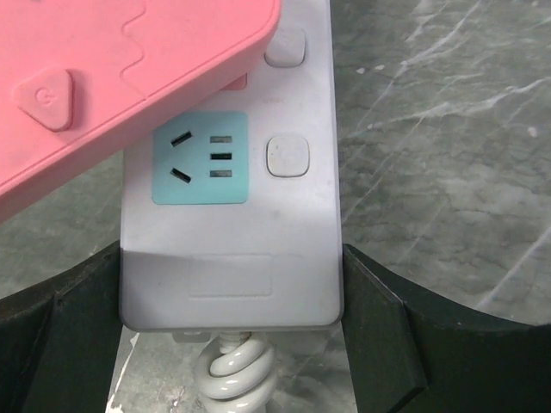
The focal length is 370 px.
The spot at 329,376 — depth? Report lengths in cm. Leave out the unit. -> 18.5
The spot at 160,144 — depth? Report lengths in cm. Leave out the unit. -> 12.5
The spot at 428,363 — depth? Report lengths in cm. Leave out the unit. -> 7.5
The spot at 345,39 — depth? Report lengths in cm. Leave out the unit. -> 22.6
